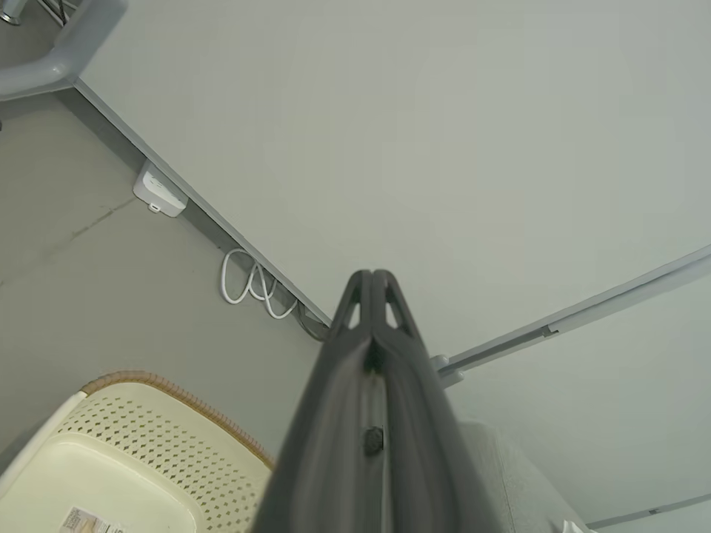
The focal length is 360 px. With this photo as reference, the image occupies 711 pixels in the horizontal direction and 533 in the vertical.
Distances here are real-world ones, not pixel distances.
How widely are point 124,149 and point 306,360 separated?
0.58 m

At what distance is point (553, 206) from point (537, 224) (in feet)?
0.14

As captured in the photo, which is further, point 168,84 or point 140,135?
point 140,135

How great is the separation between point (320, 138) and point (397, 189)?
6.49 inches

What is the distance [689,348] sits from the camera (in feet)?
2.68

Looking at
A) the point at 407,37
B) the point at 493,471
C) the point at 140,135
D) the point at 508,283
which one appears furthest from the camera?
the point at 508,283

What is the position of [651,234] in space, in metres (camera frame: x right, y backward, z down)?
(0.585, -0.664, -0.063)

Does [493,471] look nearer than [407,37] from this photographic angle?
No

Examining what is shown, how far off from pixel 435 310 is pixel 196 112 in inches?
24.35

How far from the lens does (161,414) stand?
1.431 ft

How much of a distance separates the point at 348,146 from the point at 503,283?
17.09 inches

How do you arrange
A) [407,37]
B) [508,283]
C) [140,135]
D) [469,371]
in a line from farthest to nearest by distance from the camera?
1. [469,371]
2. [508,283]
3. [140,135]
4. [407,37]

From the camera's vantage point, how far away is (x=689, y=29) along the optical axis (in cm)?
47.1

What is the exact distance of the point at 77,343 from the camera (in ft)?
1.66

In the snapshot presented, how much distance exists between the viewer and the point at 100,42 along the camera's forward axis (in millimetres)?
575

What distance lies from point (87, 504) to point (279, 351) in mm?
416

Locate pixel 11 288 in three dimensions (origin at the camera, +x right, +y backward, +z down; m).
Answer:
(-0.441, -0.475, 0.028)

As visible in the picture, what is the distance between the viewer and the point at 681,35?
477 millimetres

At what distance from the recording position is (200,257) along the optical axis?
754 millimetres

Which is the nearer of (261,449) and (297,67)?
(261,449)

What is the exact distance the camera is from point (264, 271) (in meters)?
0.88

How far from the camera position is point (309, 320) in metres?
0.94

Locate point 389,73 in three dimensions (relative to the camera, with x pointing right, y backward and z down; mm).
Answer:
(53, -559, -306)
